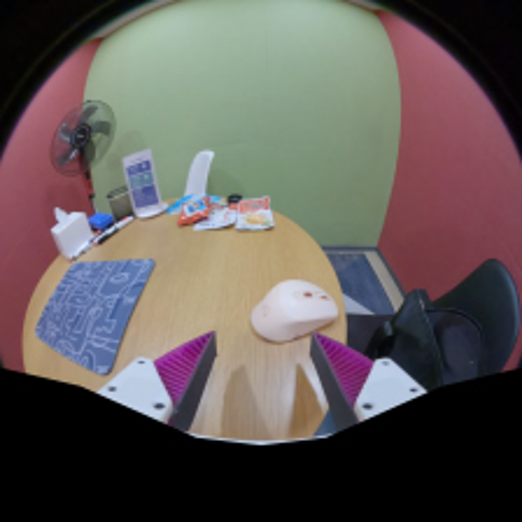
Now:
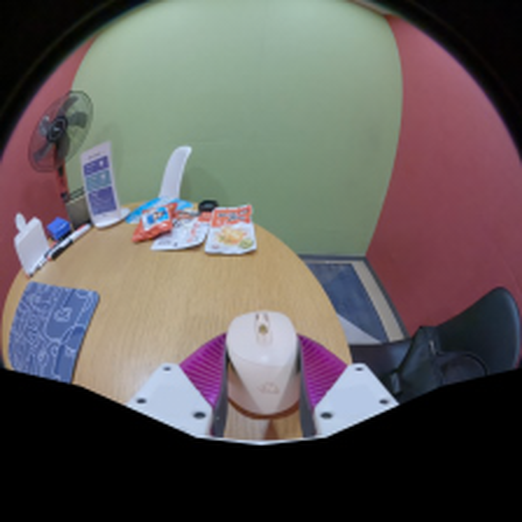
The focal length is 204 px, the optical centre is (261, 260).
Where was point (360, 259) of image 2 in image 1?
[372, 250]
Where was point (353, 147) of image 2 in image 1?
[358, 144]
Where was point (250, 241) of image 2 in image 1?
[269, 221]
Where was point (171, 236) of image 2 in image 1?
[208, 220]
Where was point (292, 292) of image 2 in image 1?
[300, 252]
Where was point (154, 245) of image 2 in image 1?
[196, 227]
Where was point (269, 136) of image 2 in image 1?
[281, 138]
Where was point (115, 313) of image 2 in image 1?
[171, 270]
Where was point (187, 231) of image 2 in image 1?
[221, 217]
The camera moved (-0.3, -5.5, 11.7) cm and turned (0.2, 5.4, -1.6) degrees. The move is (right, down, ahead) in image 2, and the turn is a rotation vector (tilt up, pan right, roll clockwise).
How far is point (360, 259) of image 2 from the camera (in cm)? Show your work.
Match in image 1: (372, 250)
Lens distortion: too large to triangulate
Estimated depth ≈ 155.2 cm
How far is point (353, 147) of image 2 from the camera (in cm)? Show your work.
Match in image 1: (358, 144)
Lens distortion: too large to triangulate
Estimated depth ≈ 100.2 cm
